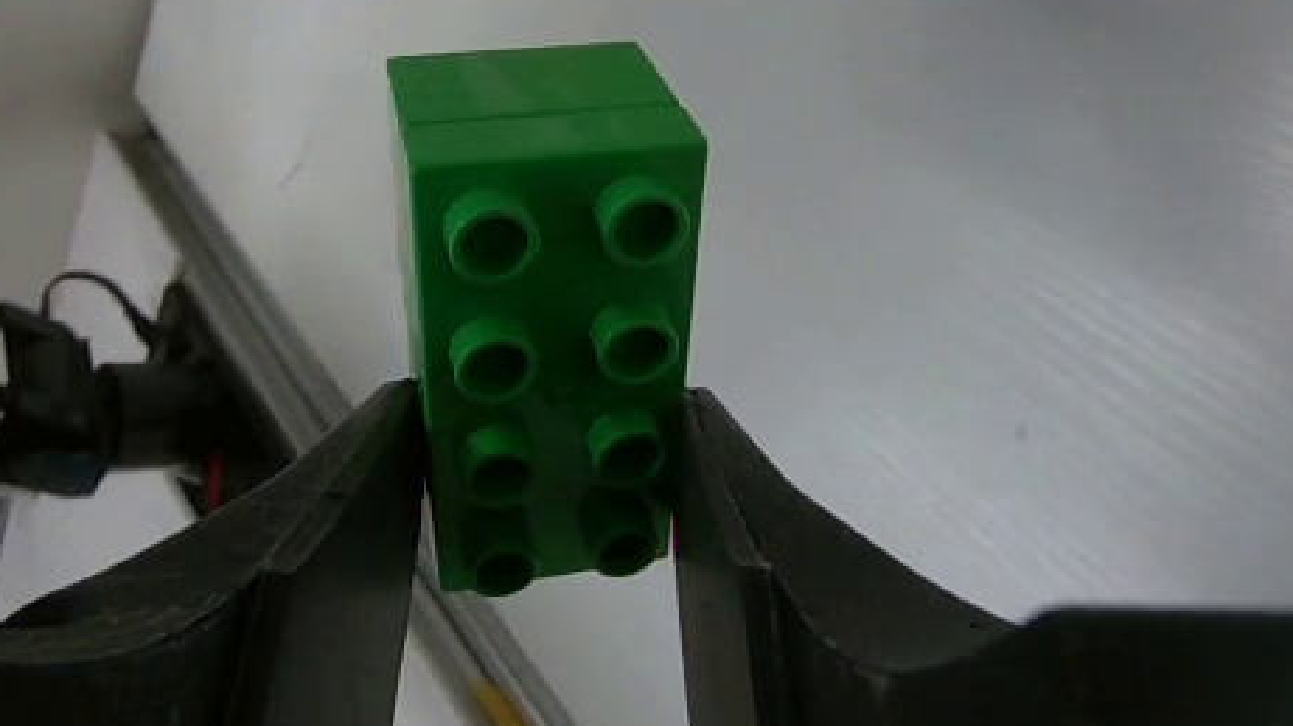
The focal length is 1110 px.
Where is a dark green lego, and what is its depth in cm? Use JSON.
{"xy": [551, 161], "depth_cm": 11.2}
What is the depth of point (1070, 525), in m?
0.274
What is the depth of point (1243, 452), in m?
0.245
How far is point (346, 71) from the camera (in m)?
0.566
